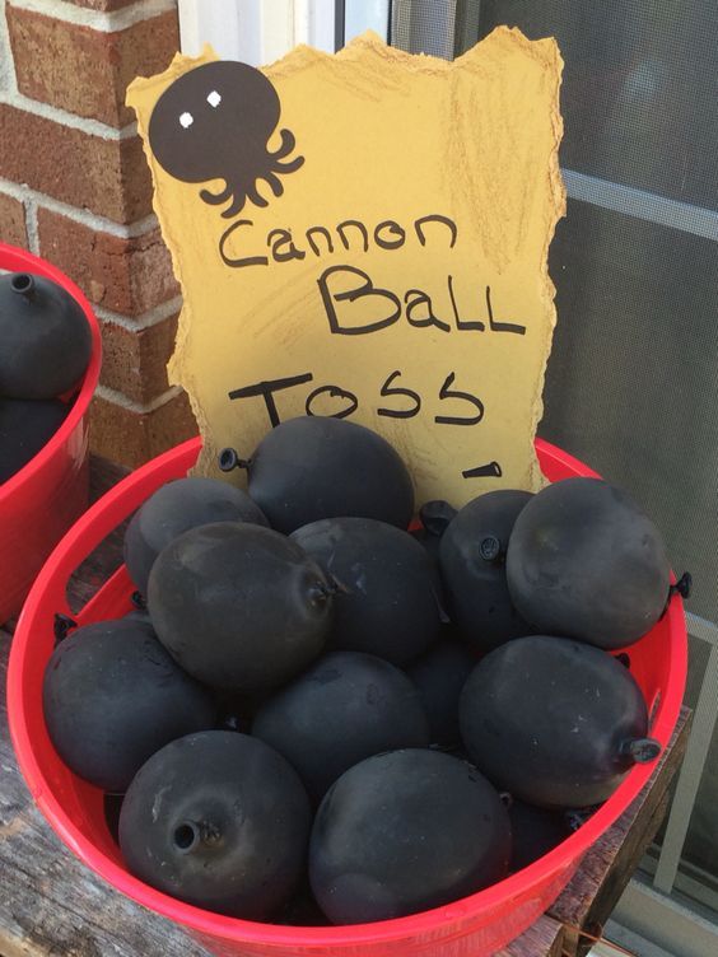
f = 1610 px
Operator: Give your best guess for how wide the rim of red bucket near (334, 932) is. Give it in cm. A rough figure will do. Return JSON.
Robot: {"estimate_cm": 30}
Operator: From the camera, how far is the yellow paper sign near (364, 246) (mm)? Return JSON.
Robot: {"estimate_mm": 979}
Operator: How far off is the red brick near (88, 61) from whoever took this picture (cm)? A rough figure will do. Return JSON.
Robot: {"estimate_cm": 117}
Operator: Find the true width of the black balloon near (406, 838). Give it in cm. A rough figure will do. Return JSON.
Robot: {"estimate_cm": 8}
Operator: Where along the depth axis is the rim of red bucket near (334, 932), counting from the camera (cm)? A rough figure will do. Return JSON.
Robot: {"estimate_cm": 77}
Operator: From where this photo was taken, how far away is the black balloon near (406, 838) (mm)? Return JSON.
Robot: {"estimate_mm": 792}
